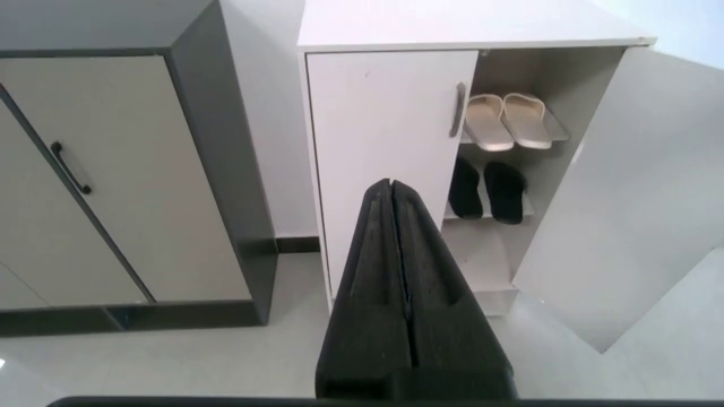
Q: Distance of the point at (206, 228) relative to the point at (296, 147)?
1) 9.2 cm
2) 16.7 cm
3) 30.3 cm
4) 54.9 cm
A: 3) 30.3 cm
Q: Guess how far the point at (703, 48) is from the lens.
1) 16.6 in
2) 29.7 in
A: 2) 29.7 in
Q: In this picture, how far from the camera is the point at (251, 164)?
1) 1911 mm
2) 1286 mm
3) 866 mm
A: 3) 866 mm
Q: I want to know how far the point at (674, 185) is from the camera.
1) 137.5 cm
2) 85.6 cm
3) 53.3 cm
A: 3) 53.3 cm
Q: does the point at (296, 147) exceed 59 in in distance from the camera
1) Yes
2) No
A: 2) No
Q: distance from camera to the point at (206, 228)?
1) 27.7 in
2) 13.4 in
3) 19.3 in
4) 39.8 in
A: 1) 27.7 in
